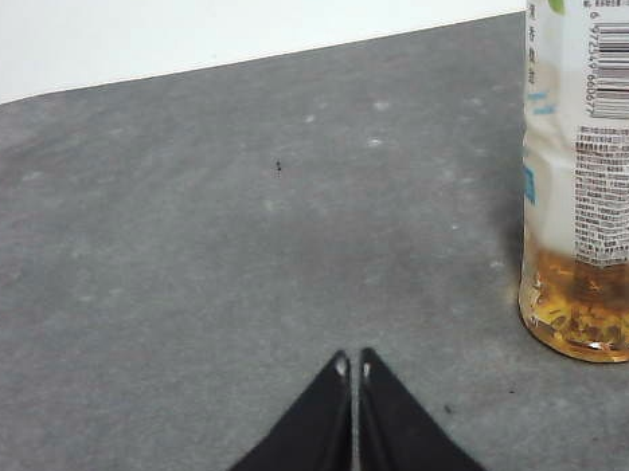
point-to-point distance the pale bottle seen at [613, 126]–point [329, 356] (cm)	16.1
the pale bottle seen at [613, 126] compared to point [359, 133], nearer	pale bottle seen at [613, 126]
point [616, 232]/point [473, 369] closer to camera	point [616, 232]
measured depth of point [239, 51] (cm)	67.9
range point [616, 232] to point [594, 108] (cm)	5.0
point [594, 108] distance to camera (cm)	19.7
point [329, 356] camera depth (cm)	29.0
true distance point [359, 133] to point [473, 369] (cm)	26.3
